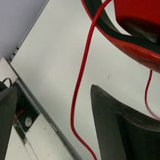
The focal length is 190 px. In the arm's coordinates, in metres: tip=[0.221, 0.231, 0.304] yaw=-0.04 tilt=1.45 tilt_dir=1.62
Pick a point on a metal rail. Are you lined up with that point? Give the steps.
Metal rail: at (61, 134)
Spot straight below the gripper: (157, 136)
Gap right in the image ≈ -0.228 m
Gap up in the image ≈ 0.036 m
Image right, in the arm's axes = (cos(yaw), sin(yaw)) = (cos(-0.04), sin(-0.04)) = (0.999, -0.040)
Image up, in the arm's axes = (-sin(yaw), cos(yaw)) = (0.040, 0.999)
Move = gap right × image right + gap up × image up = -0.228 × (0.999, -0.040) + 0.036 × (0.040, 0.999) = (-0.226, 0.045) m
New position = tip + move = (0.221, 0.231) + (-0.226, 0.045) = (-0.005, 0.276) m
Distance to move = √((-0.226)² + 0.045²) = 0.230 m
Lined up (within 0.02 m)? 0.230 ≥ 0.02, so no
